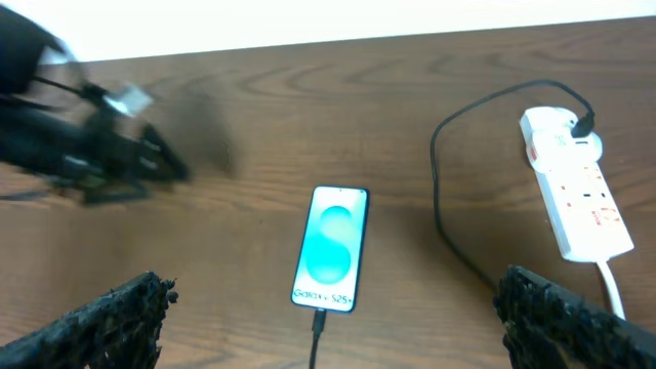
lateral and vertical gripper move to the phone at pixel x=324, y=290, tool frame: 0.002 m to the left and 0.206 m down.
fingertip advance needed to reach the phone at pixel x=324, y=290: 0.231 m.
